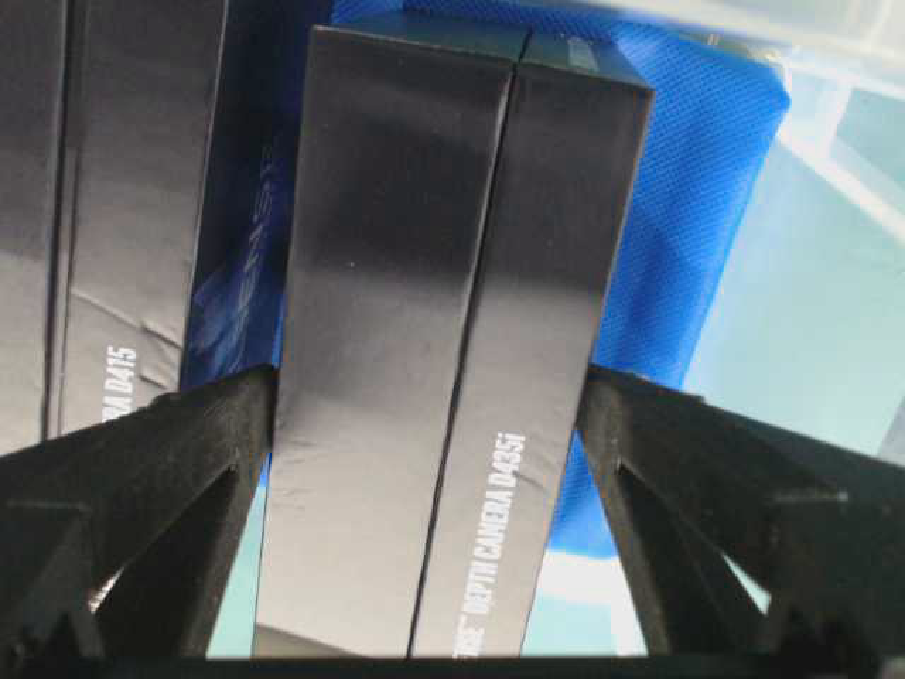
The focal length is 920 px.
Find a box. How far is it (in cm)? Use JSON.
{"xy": [580, 105], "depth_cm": 12.6}
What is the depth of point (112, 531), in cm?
9.5
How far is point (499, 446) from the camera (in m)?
0.150
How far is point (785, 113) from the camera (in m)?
0.207
